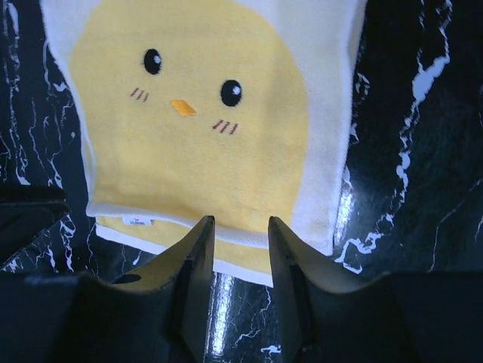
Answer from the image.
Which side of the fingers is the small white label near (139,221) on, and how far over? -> 0.11 meters to the left.
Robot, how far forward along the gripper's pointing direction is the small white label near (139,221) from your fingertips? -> Approx. 0.09 meters.
